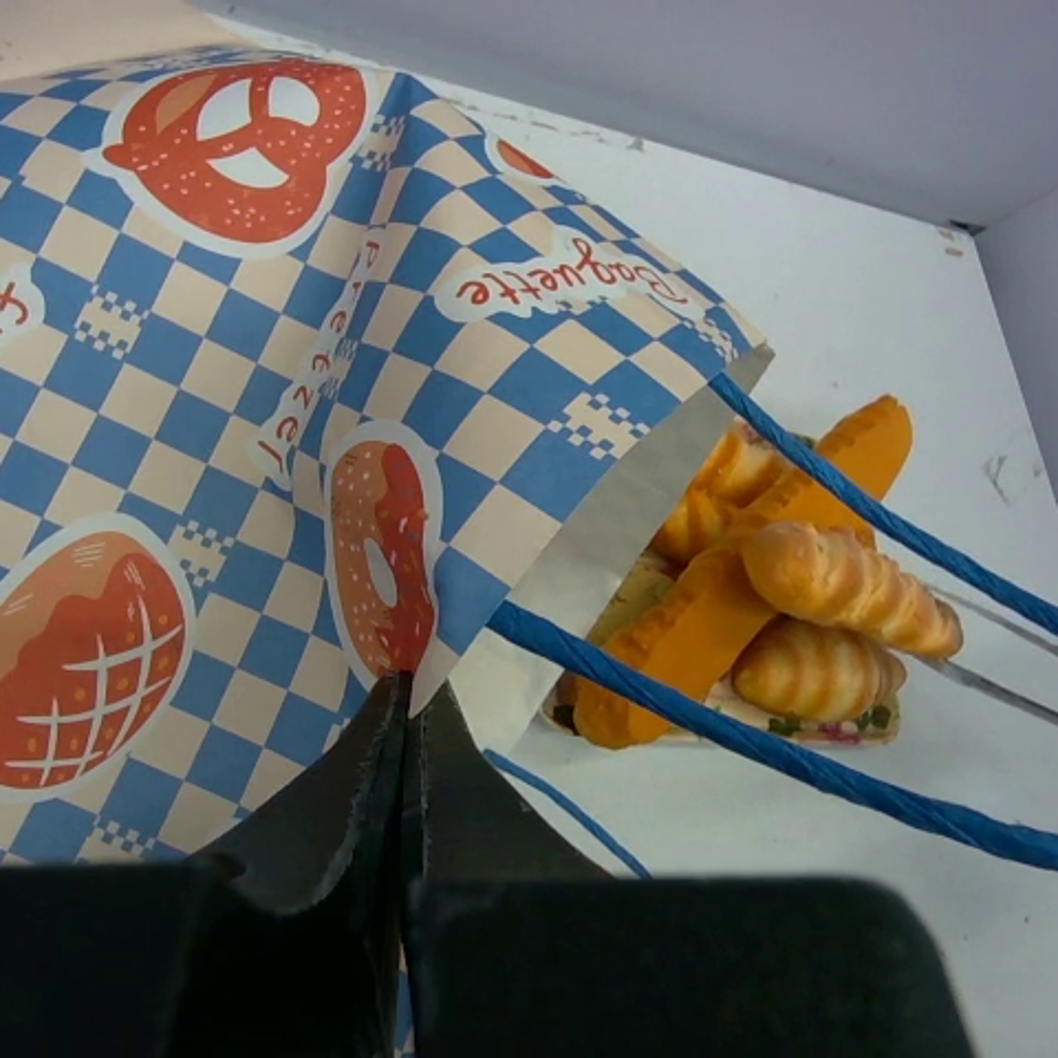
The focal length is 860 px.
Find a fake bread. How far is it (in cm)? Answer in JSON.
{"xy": [818, 574], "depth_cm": 40.8}
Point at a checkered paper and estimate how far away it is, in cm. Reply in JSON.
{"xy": [128, 406], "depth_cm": 18.3}
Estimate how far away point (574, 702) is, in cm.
44.2
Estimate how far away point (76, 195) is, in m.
0.181
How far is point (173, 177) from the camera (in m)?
0.184
